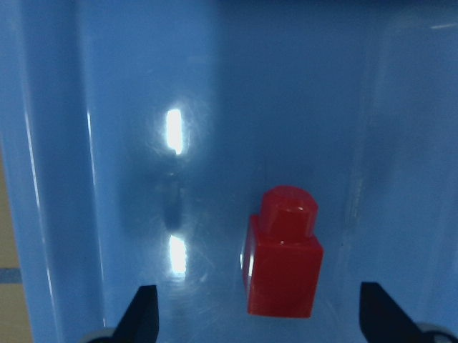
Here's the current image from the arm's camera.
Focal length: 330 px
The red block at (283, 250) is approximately 3.8 centimetres in width.
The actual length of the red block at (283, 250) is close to 6.3 centimetres.
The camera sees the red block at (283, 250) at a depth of 15.2 centimetres.
